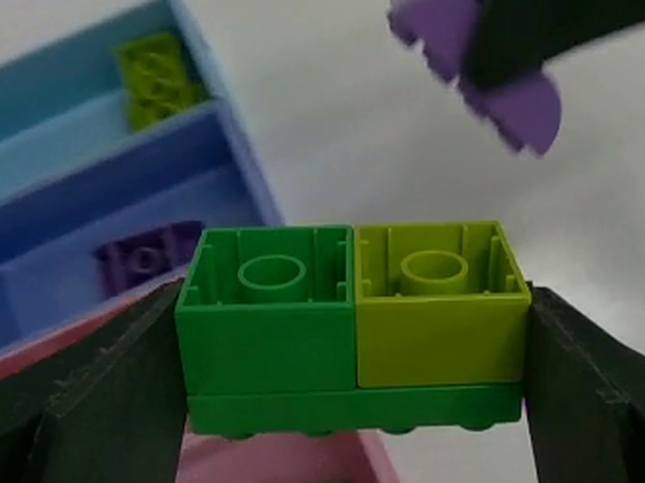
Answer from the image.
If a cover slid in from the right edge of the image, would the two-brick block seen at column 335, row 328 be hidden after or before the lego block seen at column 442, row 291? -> after
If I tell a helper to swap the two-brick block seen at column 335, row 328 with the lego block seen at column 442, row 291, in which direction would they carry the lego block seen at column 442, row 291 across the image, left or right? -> left
